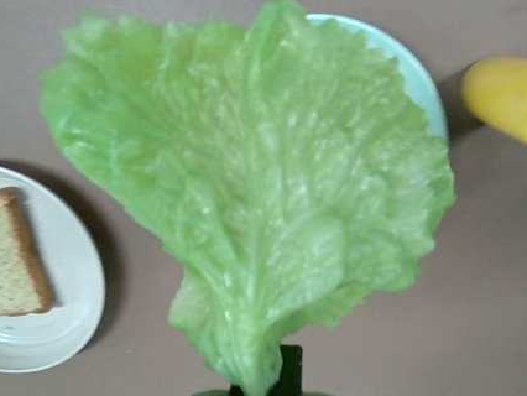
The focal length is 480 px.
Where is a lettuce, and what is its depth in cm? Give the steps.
Location: (269, 147)
Endpoints: (170, 254), (421, 110)
Apparent size = sqrt((421 - 170)^2 + (254 - 110)^2) = 289 px
Physical size: about 8.8 cm
Depth = focal length * physical size / apparent size = 480 * 8.8 / 289 = 14.6 cm
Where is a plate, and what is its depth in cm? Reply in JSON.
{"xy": [26, 343], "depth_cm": 44.8}
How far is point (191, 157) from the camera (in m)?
0.14
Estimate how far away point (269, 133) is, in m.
0.14
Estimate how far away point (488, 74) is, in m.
0.31
